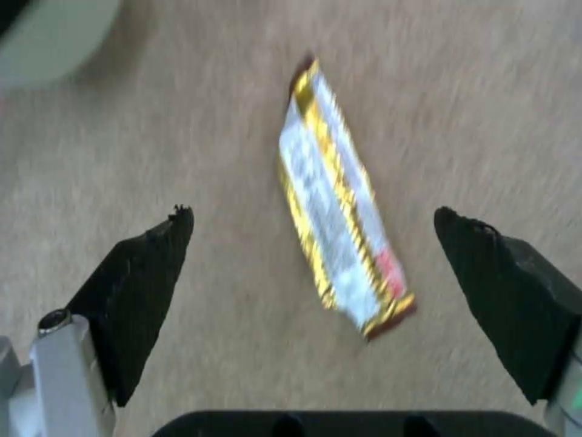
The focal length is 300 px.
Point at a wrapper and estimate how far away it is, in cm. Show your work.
Position in the image: (339, 237)
Endpoints: (291, 216), (371, 186)
Apparent size = √((371 - 291)² + (216 - 186)²) = 85 px
True size ≈ 7.5 cm
Distance = focal length × true size / apparent size = 300 × 7.5 / 85 = 26.5 cm
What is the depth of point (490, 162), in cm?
27.2
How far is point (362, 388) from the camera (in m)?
0.259
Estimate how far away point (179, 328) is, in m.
0.288
